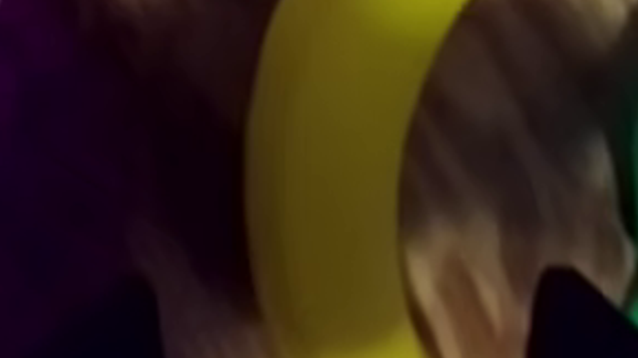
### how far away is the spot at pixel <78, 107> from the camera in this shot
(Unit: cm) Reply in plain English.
The range from the camera to the spot at pixel <78, 107> is 15.2 centimeters.

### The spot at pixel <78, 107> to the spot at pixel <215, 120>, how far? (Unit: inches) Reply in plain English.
The Euclidean distance from the spot at pixel <78, 107> to the spot at pixel <215, 120> measures 1.7 inches.

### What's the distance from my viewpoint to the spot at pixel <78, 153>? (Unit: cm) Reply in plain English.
From the viewpoint of this photo, the spot at pixel <78, 153> is 15.2 centimeters away.

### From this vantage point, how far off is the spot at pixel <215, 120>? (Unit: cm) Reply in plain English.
The spot at pixel <215, 120> lies at roughly 18.9 centimeters from the camera.

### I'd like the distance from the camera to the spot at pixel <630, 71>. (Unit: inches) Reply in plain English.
Measured from the camera, the spot at pixel <630, 71> is 7.6 inches away.

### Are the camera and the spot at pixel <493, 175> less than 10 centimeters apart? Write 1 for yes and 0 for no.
0

